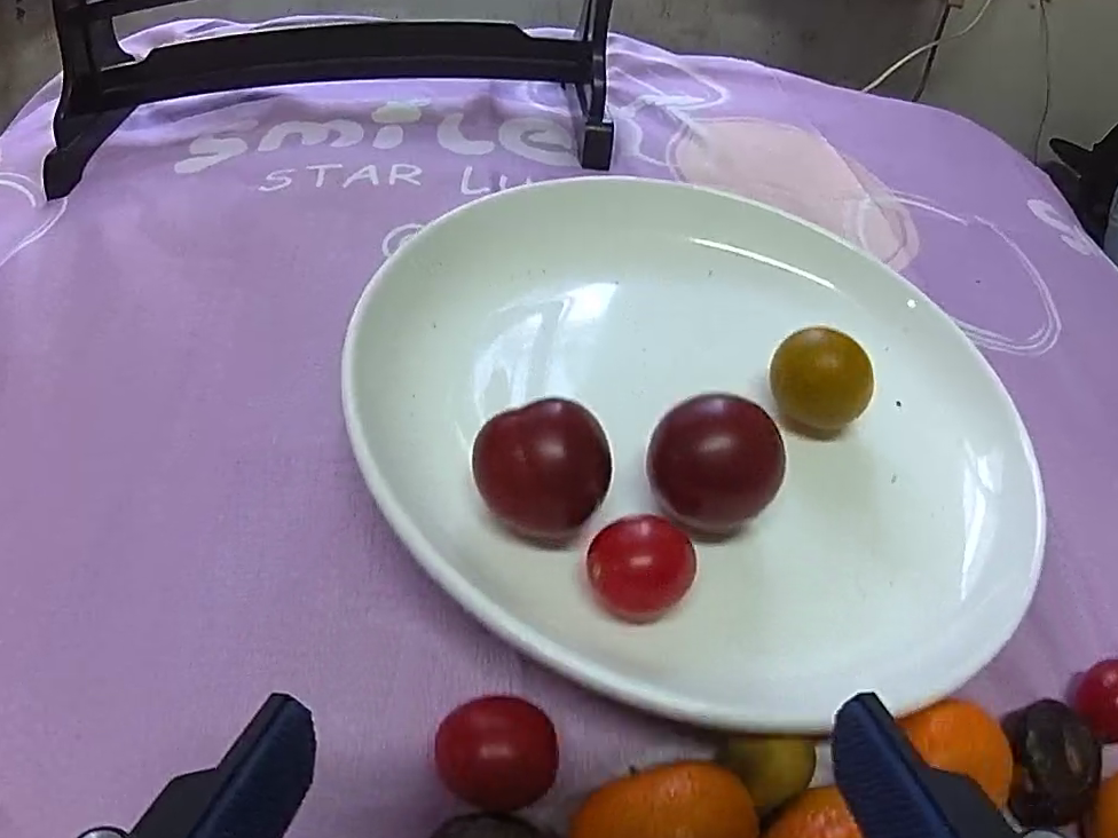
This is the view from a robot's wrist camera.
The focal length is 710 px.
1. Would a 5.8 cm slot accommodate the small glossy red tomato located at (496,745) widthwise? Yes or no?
yes
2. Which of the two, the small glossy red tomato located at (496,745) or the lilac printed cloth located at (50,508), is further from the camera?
lilac printed cloth
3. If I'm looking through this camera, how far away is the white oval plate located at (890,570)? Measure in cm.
22.7
